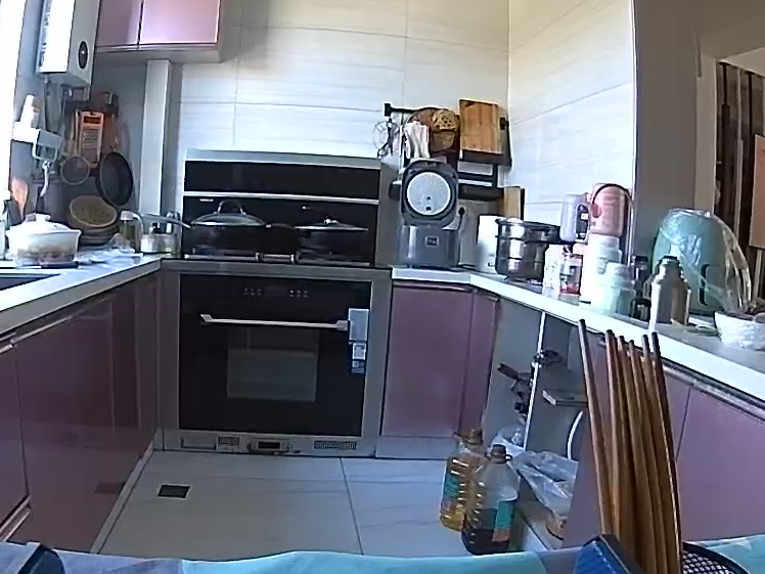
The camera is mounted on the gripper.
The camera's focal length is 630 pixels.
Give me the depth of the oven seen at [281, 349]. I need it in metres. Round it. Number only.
2.4

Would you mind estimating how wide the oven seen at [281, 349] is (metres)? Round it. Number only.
0.8

